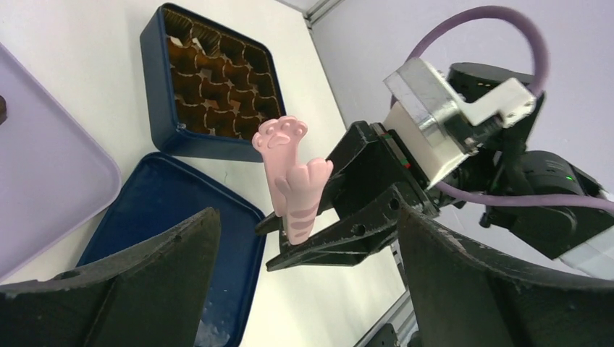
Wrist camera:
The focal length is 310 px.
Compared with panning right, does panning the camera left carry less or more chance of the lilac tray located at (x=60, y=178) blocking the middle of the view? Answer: More
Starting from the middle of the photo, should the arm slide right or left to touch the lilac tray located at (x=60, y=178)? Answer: Left
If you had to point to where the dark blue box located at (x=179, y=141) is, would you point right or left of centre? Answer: Left
